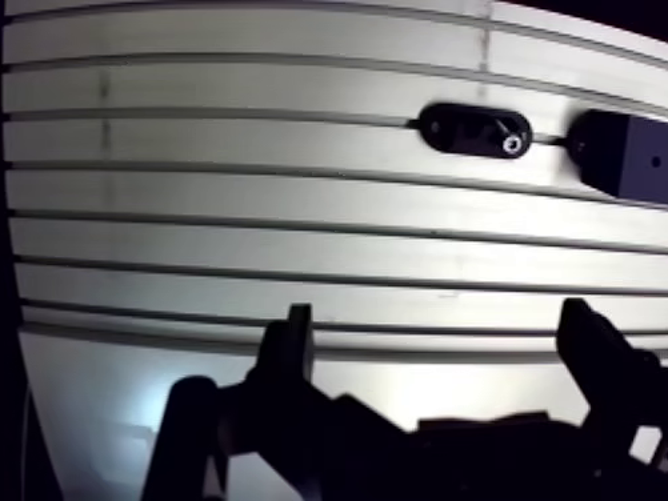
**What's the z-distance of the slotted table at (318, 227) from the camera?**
The camera sees the slotted table at (318, 227) at a depth of 47.4 cm.

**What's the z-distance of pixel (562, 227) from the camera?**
The camera sees pixel (562, 227) at a depth of 47.3 cm.

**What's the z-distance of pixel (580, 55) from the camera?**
The camera sees pixel (580, 55) at a depth of 42.2 cm.

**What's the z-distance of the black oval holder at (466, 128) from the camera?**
The camera sees the black oval holder at (466, 128) at a depth of 42.6 cm.

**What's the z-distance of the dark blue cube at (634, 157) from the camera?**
The camera sees the dark blue cube at (634, 157) at a depth of 38.1 cm.

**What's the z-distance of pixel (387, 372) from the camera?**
The camera sees pixel (387, 372) at a depth of 50.2 cm.

